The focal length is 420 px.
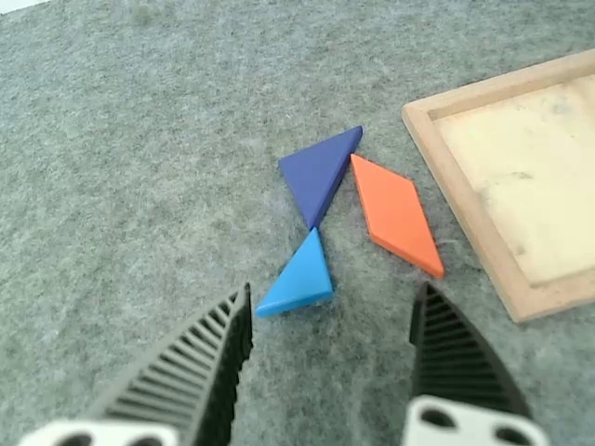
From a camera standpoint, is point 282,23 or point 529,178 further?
point 282,23

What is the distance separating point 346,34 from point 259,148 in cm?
10.0

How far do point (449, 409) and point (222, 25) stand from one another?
291 millimetres

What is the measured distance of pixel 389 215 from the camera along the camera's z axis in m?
0.19

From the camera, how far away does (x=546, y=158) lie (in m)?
0.20

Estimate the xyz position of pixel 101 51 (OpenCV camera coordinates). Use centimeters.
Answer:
(-14.1, -12.5, 30.6)

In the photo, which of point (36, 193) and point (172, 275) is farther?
point (36, 193)

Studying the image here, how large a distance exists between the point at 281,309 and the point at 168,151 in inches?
4.85

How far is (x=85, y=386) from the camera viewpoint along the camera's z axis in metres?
0.18

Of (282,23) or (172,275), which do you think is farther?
(282,23)

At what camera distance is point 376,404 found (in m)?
0.16

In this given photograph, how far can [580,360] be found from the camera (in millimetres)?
156

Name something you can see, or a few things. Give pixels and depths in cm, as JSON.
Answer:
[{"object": "blue triangle", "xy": [299, 280], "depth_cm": 18.0}]

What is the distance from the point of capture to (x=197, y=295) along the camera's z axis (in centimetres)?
19.6

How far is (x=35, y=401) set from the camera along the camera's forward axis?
185 millimetres

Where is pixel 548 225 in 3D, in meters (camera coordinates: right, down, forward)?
(0.110, 0.000, 0.183)

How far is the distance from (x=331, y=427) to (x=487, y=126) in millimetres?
161

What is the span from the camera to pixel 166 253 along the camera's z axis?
21.0 centimetres
